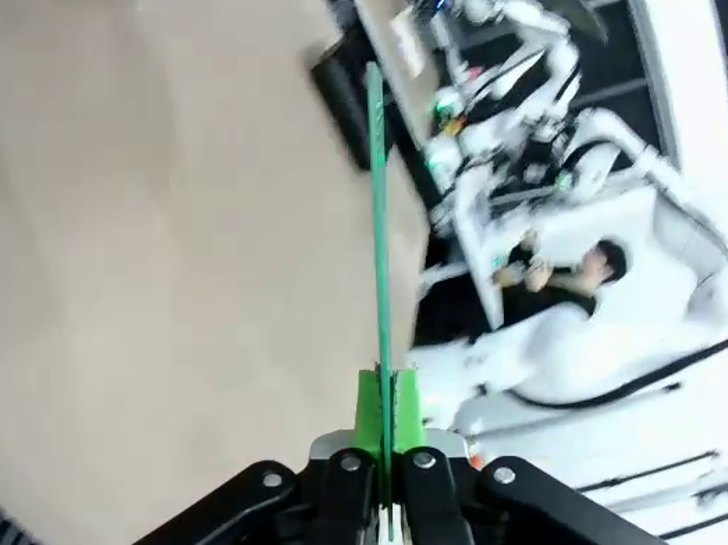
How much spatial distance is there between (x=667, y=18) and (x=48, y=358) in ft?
15.694

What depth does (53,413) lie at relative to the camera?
8.23 inches

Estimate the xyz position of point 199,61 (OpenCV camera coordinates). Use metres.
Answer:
(-0.148, -0.186, 0.406)

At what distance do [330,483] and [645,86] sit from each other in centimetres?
507.5

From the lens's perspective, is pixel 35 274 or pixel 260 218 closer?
pixel 35 274

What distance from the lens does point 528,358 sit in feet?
2.916

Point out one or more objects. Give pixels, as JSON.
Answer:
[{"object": "PCB", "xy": [377, 214]}]

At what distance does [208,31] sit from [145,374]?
0.329 metres

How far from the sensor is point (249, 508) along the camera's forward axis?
0.094m

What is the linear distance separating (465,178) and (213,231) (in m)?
2.015

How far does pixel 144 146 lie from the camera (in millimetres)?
322

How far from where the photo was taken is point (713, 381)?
257.5 centimetres

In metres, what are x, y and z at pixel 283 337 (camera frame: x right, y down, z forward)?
(-0.069, 0.055, 0.425)

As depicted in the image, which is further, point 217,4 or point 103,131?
point 217,4

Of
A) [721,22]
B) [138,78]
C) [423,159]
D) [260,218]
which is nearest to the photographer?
[138,78]

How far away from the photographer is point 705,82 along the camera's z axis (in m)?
3.645

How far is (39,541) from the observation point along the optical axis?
17.4 cm

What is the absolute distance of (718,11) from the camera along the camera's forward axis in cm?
334.2
